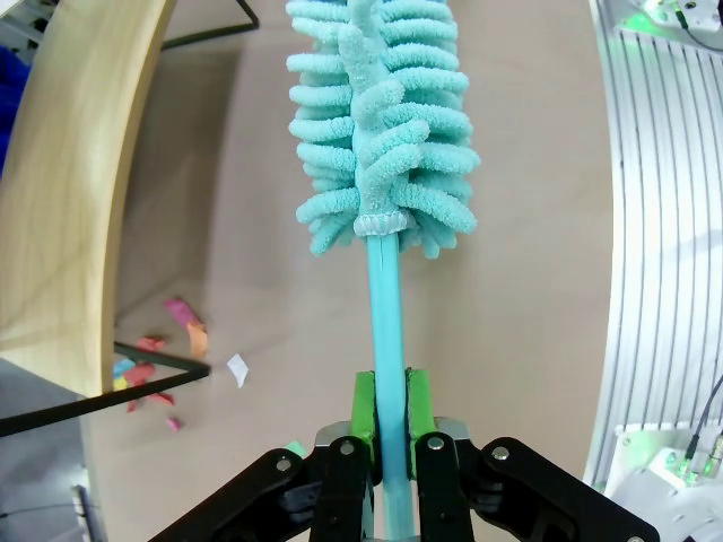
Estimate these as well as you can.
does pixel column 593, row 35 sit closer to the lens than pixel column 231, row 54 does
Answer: yep
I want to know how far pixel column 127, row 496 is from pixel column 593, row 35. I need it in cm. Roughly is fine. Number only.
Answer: 81
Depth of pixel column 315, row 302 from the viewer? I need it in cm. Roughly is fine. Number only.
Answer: 39
